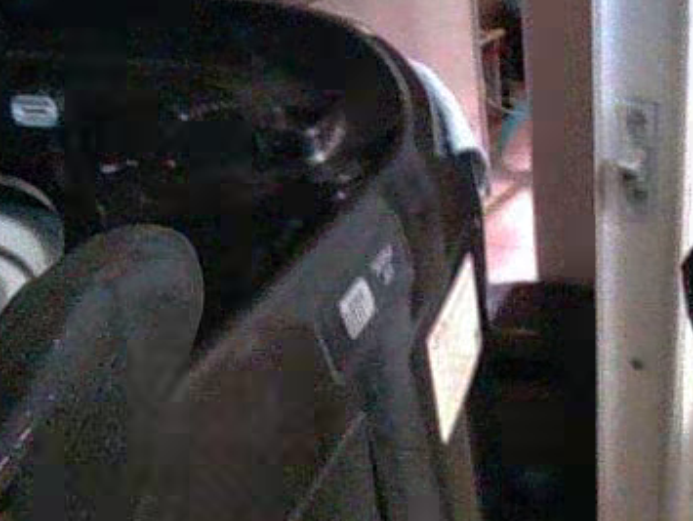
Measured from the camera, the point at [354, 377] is 24.0 cm away.
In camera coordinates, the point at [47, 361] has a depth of 7.2 cm.
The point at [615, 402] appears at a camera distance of 43.9 cm.
